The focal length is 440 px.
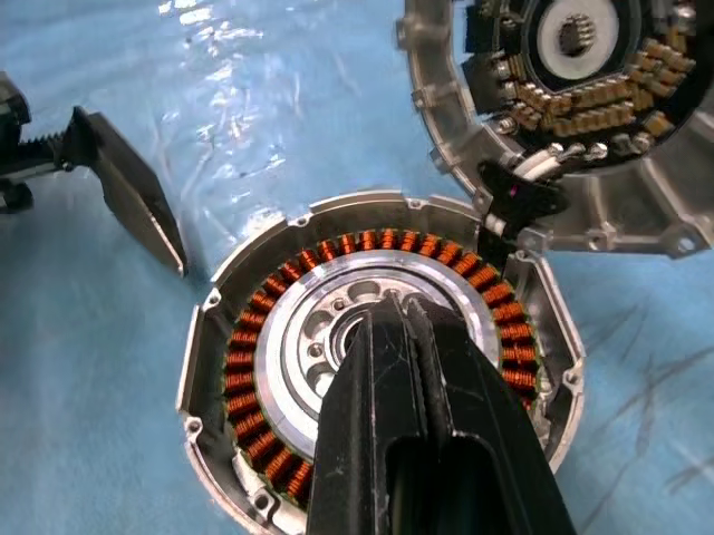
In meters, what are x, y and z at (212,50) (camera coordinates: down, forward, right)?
(-0.151, 0.301, -0.096)

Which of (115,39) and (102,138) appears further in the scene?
(115,39)

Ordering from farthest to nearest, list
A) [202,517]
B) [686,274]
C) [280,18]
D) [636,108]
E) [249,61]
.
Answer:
1. [280,18]
2. [249,61]
3. [686,274]
4. [202,517]
5. [636,108]

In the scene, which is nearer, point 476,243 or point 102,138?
point 476,243

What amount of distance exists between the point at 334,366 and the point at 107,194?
4.50 inches

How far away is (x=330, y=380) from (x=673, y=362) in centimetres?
9.7

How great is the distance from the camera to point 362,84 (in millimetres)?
247

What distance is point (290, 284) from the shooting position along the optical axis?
0.416 feet

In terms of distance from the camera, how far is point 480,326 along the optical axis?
0.355 feet

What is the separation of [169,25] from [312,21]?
12.2 centimetres

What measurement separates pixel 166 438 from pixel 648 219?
0.14 metres

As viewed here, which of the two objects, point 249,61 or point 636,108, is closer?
point 636,108

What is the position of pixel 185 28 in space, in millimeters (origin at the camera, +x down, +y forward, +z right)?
(-185, 333, -127)

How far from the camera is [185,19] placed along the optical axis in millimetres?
344

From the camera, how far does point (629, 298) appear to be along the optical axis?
13.8 centimetres

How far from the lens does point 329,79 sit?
0.26m

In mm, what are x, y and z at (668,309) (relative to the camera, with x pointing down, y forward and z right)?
(12, 134, 97)

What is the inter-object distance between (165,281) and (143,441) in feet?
0.21

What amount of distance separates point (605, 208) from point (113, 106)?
284 millimetres

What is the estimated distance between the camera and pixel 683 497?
0.10 meters

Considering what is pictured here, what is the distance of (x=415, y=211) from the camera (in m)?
0.13

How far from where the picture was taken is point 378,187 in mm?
190

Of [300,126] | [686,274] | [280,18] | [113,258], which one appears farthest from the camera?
[280,18]
